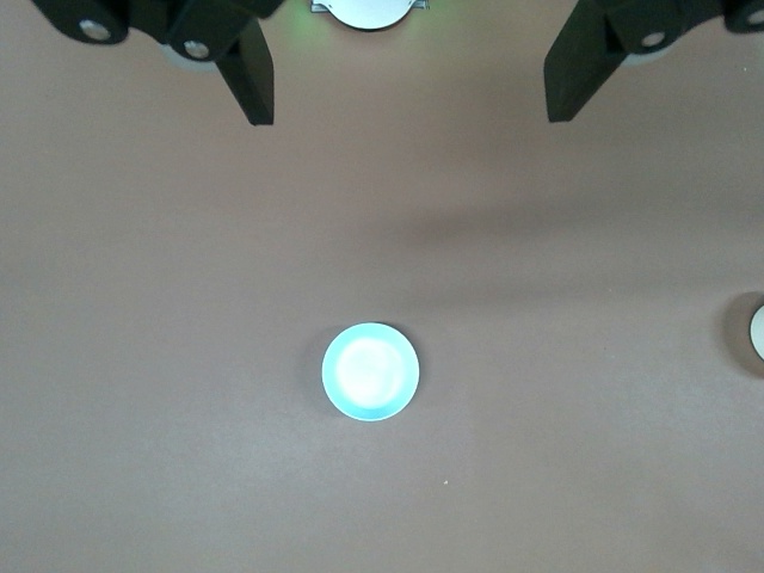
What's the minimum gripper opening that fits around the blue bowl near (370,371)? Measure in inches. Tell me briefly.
5.0 inches

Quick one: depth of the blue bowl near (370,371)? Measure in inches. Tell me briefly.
Depth: 23.9 inches.

